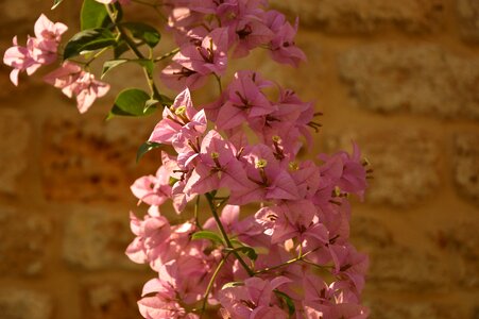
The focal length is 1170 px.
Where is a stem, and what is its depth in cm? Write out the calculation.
Position in the image: (135, 51)
Endpoints: (106, 4), (159, 99)
Span in the image = √((159 − 106)² + (99 − 4)²) = 109 px
Real span ≈ 7.8 cm
Distance = focal length × real span / span in the image = 1170 × 7.8 / 109 = 83.7 cm
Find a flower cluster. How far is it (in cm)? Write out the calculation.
Position in the image: (35, 49)
Endpoints: (10, 73), (63, 23)
Span in the image = √((63 − 10)² + (73 − 23)²) = 73 px
Real span ≈ 5.4 cm
Distance = focal length × real span / span in the image = 1170 × 5.4 / 73 = 86.5 cm
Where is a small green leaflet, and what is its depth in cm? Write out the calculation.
Position in the image: (88, 42)
Endpoints: (64, 50), (113, 34)
Span in the image = √((113 − 64)² + (50 − 34)²) = 52 px
Real span ≈ 3.6 cm
Distance = focal length × real span / span in the image = 1170 × 3.6 / 52 = 81.0 cm
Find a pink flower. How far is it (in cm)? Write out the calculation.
Position in the image: (293, 221)
Endpoints: (255, 215), (325, 228)
Span in the image = √((325 − 255)² + (228 − 215)²) = 71 px
Real span ≈ 4.4 cm
Distance = focal length × real span / span in the image = 1170 × 4.4 / 71 = 72.5 cm
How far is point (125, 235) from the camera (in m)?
1.278
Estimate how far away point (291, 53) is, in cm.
83.0
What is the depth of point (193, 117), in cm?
72.4
